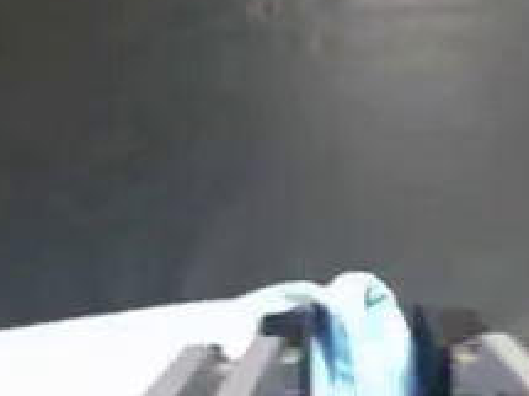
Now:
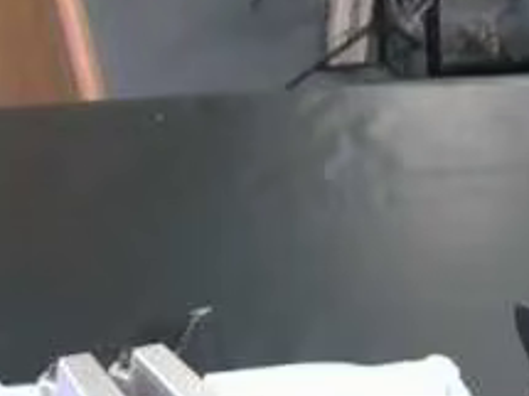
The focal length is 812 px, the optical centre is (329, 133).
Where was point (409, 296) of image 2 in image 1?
[348, 175]
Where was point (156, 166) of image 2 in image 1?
out of view
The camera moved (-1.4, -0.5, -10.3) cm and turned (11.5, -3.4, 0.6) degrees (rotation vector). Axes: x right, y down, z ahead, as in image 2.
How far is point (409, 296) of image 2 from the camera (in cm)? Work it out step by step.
Same point in image 1: (348, 175)
Lens distortion: small
Corrected for the turn = (348, 175) rotated by (-11.5, 3.4, -0.6) degrees = (399, 342)
Shift in y = 342 − 296 = 46 px
Pixels from centre = 342 − 133 = 209 px
Depth = (focal length × move down − pixels from centre × move ahead) ÷ shift = (812 × (-0.5) − 209 × (-10.3)) ÷ 46 = (-406 − (-2152.7)) ÷ 46 = 1746.7 ÷ 46 = 38.0 cm
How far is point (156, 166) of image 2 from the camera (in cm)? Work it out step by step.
Same point in image 1: out of view, so can't triangulate
Depth ≈ 51.2 cm
